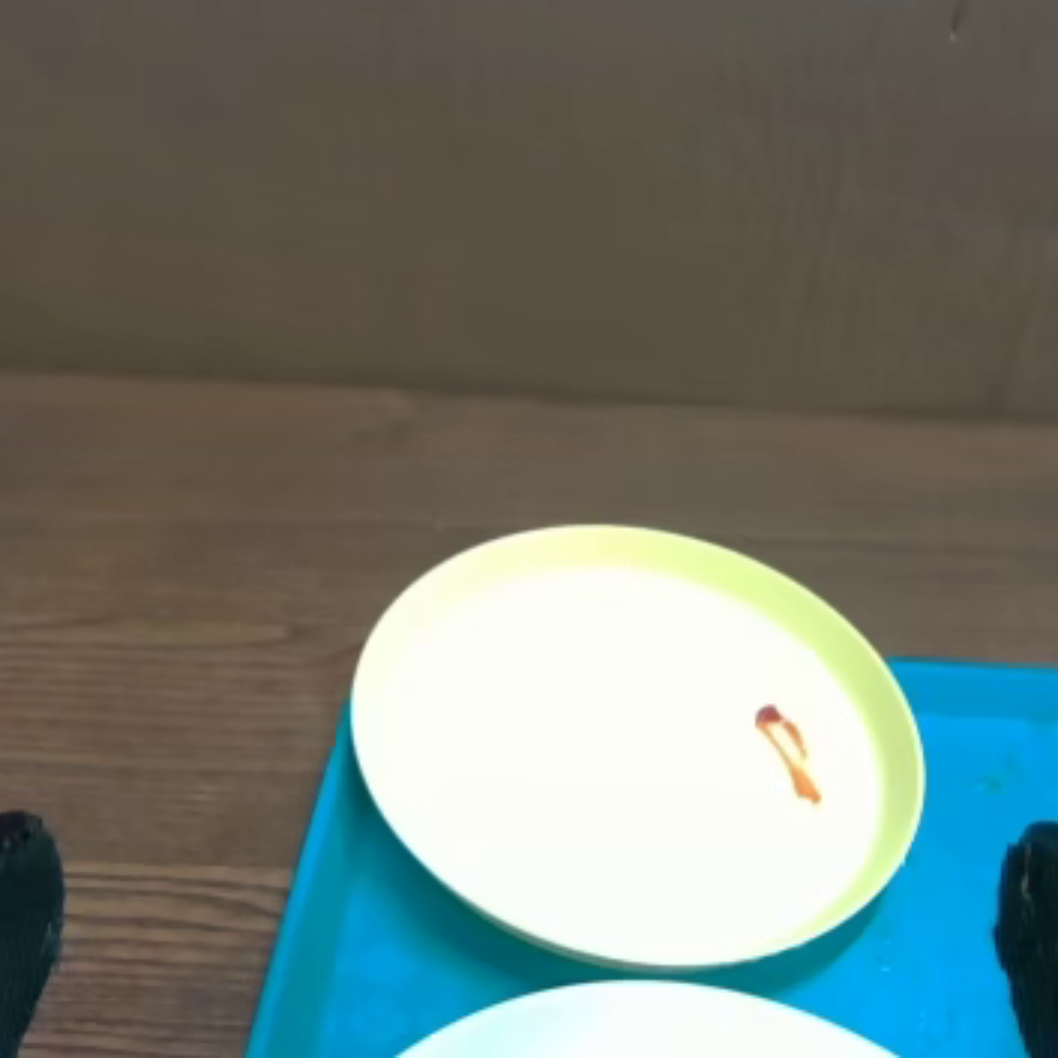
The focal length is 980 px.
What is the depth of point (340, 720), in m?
0.349
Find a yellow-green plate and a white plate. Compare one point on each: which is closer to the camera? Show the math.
Yellow-green plate: pixel (582, 657), depth ≈ 36.1 cm
White plate: pixel (642, 1011), depth ≈ 23.6 cm
Compare the depths: 23.6 < 36.1
Closer to the camera: white plate
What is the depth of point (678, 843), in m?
0.302
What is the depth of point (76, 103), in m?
0.520
